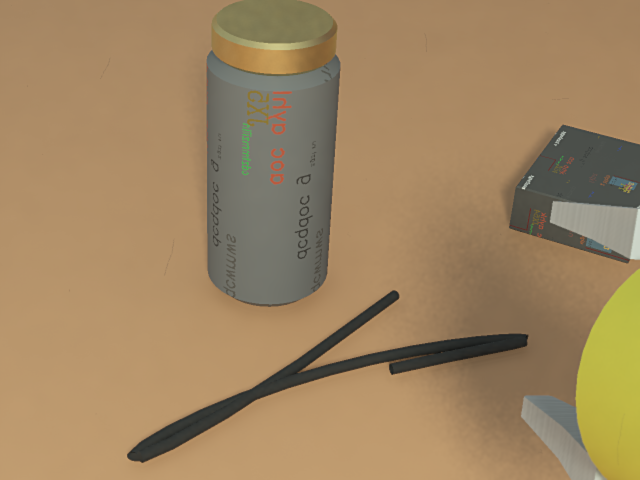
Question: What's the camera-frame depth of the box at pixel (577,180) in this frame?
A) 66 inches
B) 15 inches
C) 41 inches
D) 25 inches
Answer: D

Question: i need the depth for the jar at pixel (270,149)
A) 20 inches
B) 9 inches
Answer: A

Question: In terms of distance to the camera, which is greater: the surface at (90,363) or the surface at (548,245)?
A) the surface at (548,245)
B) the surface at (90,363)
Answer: A

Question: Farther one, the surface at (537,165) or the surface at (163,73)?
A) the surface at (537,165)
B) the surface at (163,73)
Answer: B

